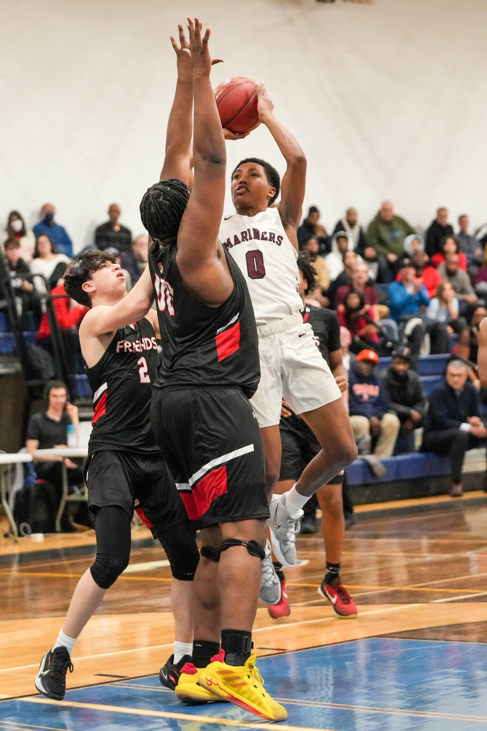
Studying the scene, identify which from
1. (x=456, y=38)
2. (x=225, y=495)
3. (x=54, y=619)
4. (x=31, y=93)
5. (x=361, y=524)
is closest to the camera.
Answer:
(x=225, y=495)

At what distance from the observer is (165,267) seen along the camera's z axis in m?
3.72

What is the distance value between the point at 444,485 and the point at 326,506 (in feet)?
20.0

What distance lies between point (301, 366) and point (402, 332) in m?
9.46

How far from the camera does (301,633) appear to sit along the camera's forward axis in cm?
517

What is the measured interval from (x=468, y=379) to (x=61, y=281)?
478cm

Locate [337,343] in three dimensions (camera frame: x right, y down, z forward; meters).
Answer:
(0.55, -0.13, 6.10)

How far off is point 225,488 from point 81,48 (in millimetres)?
12244

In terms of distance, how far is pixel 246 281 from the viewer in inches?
173

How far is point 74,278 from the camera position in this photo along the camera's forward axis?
4414 millimetres

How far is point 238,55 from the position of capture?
52.0 ft

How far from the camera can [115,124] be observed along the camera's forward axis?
48.9ft

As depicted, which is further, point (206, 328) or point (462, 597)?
point (462, 597)

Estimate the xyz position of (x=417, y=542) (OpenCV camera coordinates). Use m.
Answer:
(1.40, 1.42, 8.27)

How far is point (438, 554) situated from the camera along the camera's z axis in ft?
25.0

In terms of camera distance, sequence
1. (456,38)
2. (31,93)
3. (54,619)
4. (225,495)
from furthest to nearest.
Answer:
(456,38) → (31,93) → (54,619) → (225,495)

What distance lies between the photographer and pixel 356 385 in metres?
10.8

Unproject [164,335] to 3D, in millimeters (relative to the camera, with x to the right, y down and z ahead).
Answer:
(-298, -114, 3881)

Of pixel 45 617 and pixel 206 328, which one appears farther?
pixel 45 617

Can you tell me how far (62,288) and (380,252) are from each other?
22.9 ft

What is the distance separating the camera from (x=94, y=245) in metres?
13.7

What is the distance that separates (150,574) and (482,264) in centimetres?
1126

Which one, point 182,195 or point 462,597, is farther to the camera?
point 462,597
